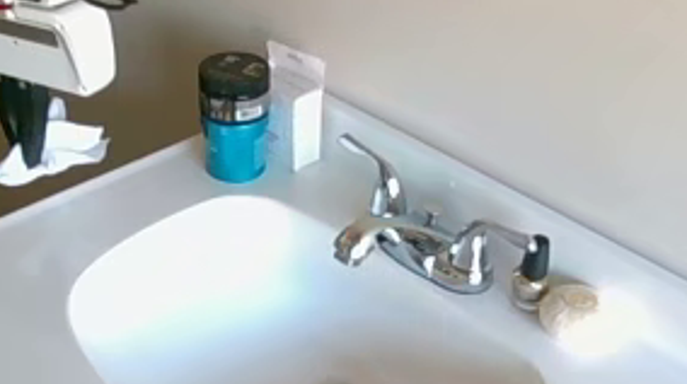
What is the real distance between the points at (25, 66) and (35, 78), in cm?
1.3
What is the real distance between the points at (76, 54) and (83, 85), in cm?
2.8
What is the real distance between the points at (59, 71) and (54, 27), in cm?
4.0
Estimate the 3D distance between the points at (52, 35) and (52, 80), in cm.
4.0
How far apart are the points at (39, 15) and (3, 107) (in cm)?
13.1
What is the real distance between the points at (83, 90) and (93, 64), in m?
0.02
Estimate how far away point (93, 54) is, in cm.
77.9
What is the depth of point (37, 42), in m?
0.80
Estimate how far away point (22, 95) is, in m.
0.84
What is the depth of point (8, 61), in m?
0.82
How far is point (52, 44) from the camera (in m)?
0.79
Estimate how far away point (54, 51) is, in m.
0.79
